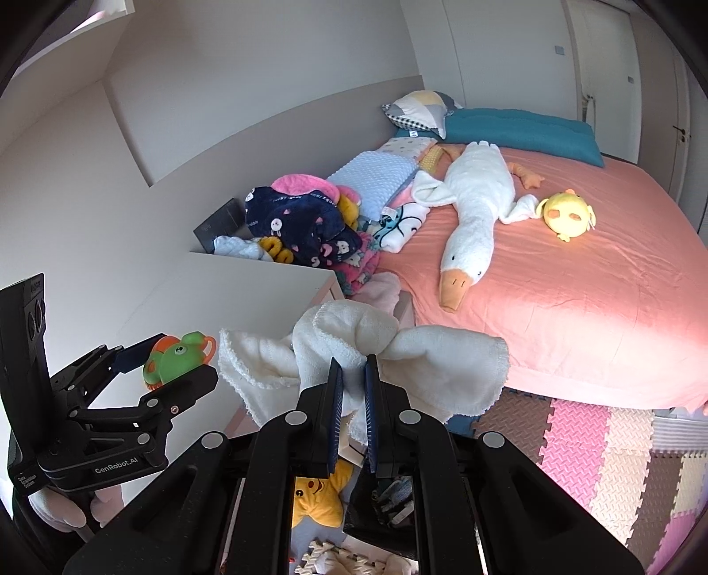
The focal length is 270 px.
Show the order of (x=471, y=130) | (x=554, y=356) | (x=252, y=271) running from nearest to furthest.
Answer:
1. (x=252, y=271)
2. (x=554, y=356)
3. (x=471, y=130)

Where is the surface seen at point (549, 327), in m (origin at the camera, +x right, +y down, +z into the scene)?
(0.520, 0.079, 0.584)

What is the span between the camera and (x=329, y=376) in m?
0.10

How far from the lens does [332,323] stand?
13.0 centimetres

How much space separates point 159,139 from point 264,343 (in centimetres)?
70.9

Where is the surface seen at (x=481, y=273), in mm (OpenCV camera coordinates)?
(325, -62, 639)

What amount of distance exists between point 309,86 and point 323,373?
1189 millimetres

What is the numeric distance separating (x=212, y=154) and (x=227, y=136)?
0.272 ft

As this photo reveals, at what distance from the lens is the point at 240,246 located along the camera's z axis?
69.0 centimetres

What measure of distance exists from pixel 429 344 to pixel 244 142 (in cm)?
85.5

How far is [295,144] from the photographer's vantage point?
88.5cm

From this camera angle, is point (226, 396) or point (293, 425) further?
point (226, 396)

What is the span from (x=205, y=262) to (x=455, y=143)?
153.0 centimetres

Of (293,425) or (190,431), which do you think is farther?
(190,431)

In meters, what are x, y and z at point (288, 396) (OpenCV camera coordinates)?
(-0.029, 0.043, 0.110)

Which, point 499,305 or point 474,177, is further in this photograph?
point 474,177

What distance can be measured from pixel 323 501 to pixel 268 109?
1.33 meters

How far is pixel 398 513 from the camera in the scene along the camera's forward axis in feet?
2.08

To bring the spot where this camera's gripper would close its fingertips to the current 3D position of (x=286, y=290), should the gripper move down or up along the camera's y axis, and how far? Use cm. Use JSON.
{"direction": "up", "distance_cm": 4.7}

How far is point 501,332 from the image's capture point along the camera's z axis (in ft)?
2.21

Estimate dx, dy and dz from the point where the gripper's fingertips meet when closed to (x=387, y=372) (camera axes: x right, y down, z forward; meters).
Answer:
(0.014, -0.002, -0.009)

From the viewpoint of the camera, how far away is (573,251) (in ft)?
2.10

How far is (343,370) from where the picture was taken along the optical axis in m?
0.11

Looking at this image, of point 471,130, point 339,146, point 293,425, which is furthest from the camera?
point 471,130

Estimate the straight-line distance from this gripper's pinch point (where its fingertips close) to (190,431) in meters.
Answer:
0.28

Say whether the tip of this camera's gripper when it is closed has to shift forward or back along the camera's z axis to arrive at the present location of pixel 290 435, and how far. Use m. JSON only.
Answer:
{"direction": "back", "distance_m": 0.061}

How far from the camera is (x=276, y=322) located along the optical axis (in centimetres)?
35.9
